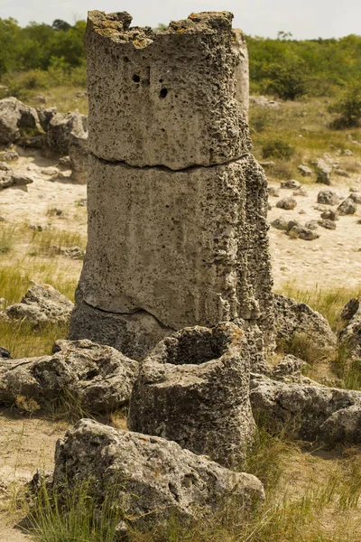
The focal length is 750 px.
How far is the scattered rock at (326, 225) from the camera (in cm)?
1346.9
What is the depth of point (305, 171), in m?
17.250
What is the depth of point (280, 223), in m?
13.117
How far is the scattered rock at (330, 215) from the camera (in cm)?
1380.5
